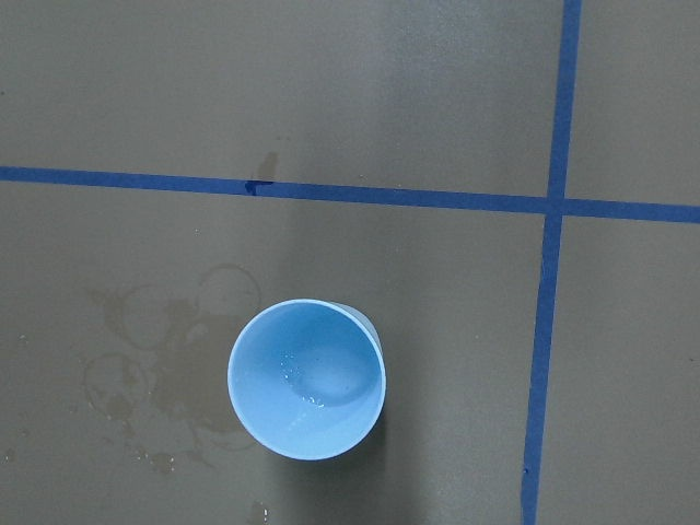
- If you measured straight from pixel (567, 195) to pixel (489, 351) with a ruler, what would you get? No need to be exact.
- ~11 cm
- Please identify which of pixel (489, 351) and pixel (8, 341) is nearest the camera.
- pixel (489, 351)
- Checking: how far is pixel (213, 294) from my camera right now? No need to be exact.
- ~34 cm
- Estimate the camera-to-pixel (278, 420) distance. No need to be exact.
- ~27 cm
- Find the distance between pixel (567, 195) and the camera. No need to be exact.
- ~30 cm
